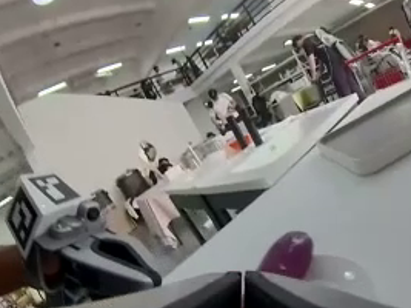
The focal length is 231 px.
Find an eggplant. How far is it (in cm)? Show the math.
Pixel: (286, 254)
Endpoints: (269, 248), (313, 258)
Size in the image = √((313 − 269)² + (258 − 248)²) = 45 px
Actual size ≈ 4.8 cm
Distance from the camera = focal length × actual size / size in the image = 231 × 4.8 / 45 = 24.6 cm
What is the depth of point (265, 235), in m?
0.379
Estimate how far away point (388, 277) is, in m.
0.182
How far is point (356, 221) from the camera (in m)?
0.284
